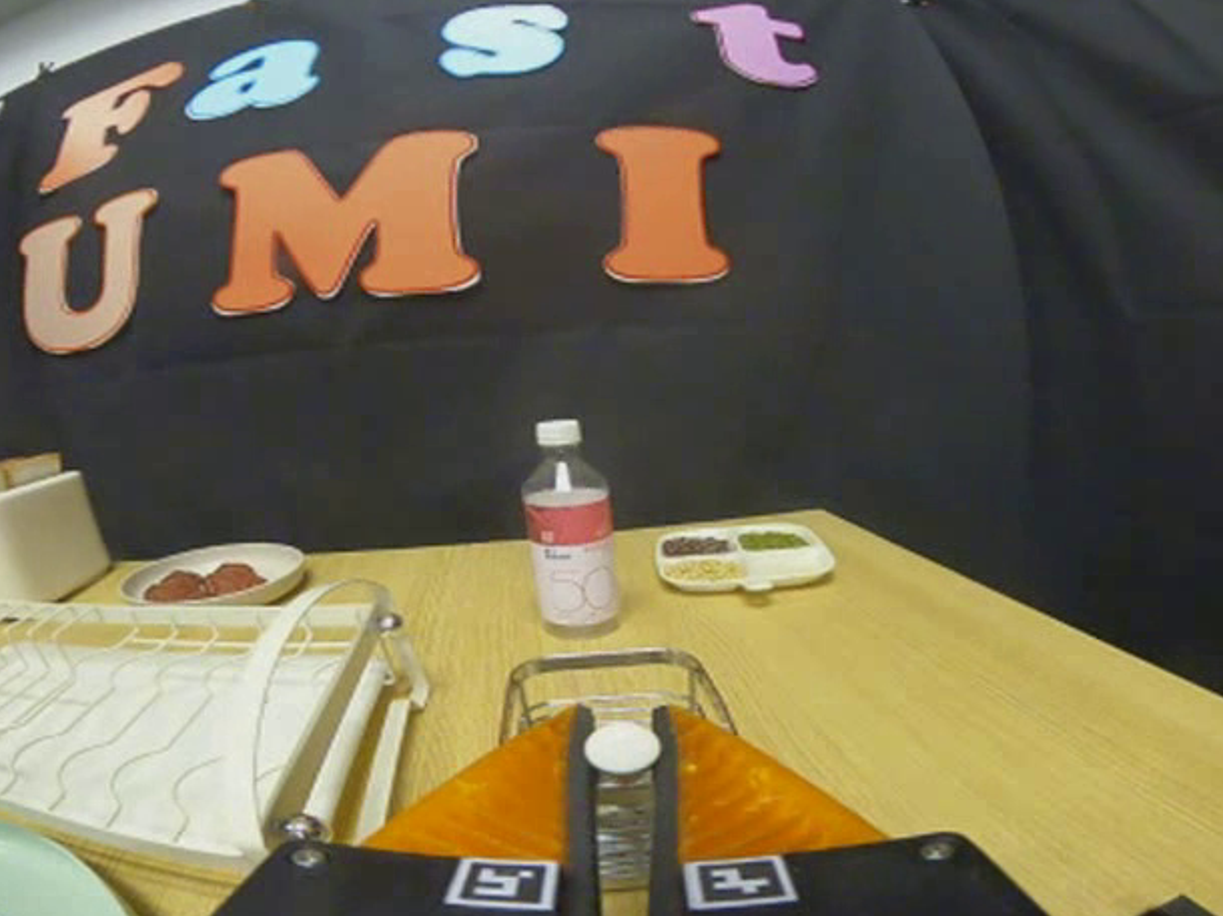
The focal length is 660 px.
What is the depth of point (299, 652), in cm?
41.6
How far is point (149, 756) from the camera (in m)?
0.266
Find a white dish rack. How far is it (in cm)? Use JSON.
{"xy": [103, 714], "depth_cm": 30.7}
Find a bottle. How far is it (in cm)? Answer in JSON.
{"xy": [572, 526], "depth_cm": 43.2}
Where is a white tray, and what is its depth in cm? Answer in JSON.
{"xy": [746, 554], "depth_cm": 57.3}
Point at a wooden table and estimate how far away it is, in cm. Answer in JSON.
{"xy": [1007, 722], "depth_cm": 26.2}
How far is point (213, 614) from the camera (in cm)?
37.7
